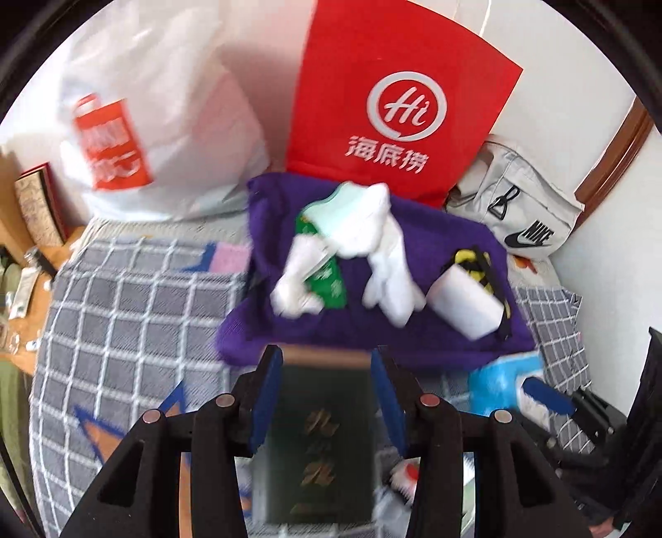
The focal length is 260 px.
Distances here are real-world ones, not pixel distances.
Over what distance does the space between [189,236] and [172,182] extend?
0.073 metres

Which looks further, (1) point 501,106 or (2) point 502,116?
(2) point 502,116

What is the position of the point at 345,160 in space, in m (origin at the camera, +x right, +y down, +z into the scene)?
(0.022, -0.148, 0.270)

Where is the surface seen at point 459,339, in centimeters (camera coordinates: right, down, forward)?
(15.1, 5.9, 25.9)

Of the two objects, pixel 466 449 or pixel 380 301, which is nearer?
pixel 466 449

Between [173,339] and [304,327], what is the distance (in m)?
0.120

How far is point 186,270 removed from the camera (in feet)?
0.749

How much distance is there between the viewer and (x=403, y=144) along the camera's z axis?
0.246m

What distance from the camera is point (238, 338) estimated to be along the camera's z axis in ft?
0.569

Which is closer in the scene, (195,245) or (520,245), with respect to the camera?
(195,245)

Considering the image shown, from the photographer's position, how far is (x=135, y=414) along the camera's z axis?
0.151m

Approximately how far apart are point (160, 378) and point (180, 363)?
24mm

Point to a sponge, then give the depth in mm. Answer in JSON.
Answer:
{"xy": [464, 302], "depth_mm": 235}

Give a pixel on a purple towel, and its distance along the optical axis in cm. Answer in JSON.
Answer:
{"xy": [447, 331], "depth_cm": 26.1}

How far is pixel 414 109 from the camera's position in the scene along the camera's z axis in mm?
206

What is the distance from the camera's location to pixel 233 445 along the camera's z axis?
64 mm

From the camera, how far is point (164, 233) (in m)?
0.239

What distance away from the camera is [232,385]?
188 millimetres

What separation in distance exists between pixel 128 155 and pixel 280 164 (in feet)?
0.656
